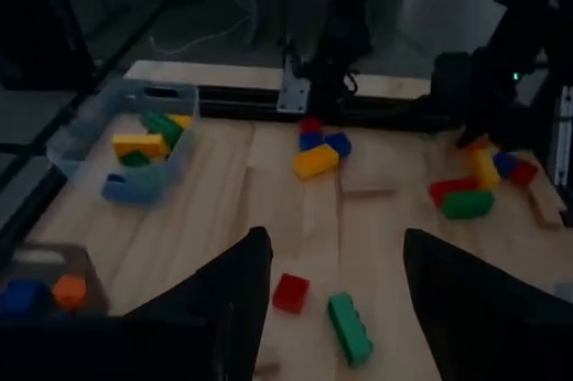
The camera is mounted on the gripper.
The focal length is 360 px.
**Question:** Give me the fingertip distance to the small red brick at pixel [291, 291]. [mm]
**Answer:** The fingertips are 286 millimeters from the small red brick at pixel [291, 291].

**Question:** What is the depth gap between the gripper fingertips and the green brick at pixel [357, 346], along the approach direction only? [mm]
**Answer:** About 165 millimeters.

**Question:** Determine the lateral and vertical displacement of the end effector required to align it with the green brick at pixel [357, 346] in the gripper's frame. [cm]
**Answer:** Aligning the claw with the green brick at pixel [357, 346] in the gripper's frame takes 3.4 centimeters to the right and 20.0 centimeters down.

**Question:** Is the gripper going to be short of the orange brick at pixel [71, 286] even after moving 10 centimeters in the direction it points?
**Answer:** Yep

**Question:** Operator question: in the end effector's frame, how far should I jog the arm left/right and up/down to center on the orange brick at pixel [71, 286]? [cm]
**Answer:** In the tool frame, pointing the fingers straight at the orange brick at pixel [71, 286] calls for a shift of 25.0 centimeters to the left and 16.1 centimeters down.

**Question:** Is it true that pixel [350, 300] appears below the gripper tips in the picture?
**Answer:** Yep.

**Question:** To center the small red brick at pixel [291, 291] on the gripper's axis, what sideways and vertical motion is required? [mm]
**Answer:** To line the gripper up with the small red brick at pixel [291, 291] in its own frame, it should move 30 millimeters to the left and 179 millimeters down.

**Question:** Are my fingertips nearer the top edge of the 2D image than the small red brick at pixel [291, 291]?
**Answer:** Yep.

